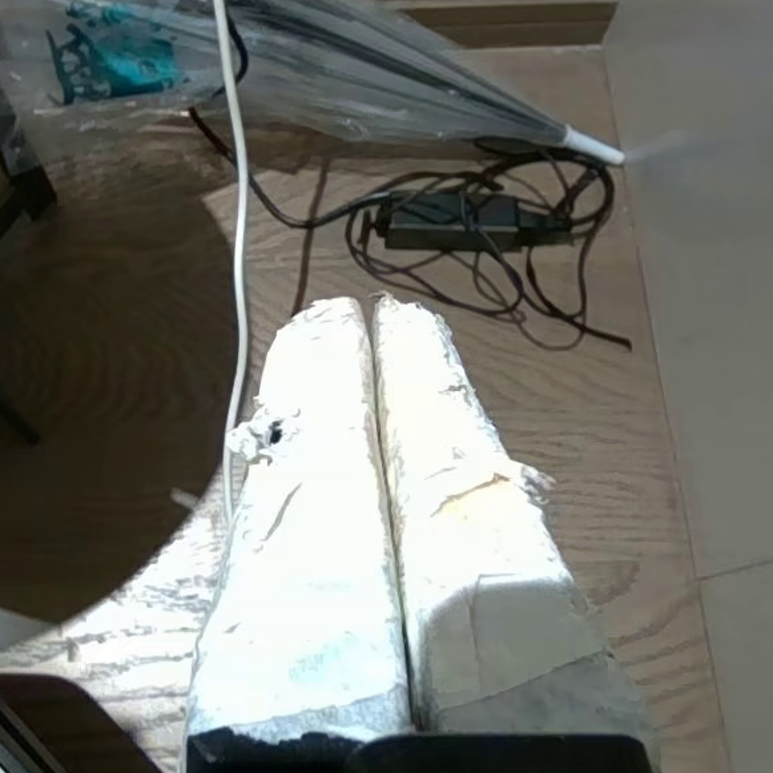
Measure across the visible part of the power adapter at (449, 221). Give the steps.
Actual size ≈ 16.0 cm
Opposite edges: (377, 221), (564, 221)
Apparent size = 564 - 377 = 187 px
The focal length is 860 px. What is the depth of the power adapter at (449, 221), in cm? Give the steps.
Depth = focal length · actual size / apparent size = 860 · 16.0 / 187 = 73.6 cm
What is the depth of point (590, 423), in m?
0.673
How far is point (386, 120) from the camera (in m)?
0.733
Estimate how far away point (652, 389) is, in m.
0.679
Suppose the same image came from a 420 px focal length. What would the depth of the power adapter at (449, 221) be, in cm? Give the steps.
Depth = focal length · actual size / apparent size = 420 · 16.0 / 187 = 35.9 cm
